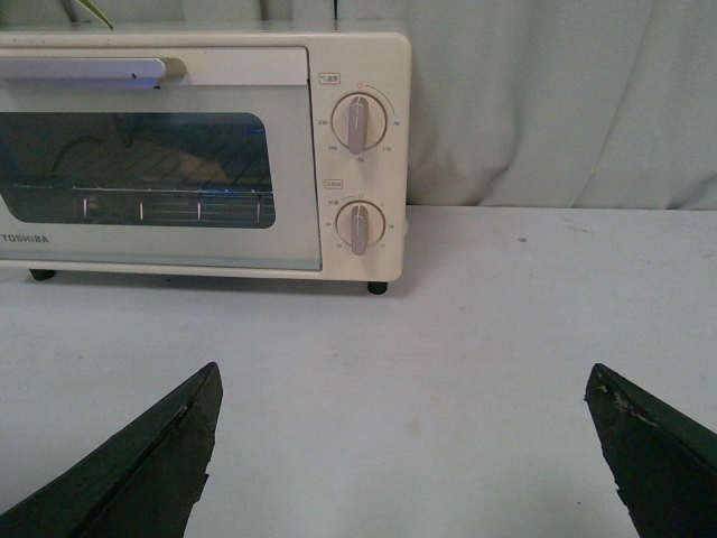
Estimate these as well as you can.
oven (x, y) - [303, 252]
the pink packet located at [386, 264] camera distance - No pink packet in this image.
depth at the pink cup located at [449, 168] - Not in frame.
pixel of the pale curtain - [561, 101]
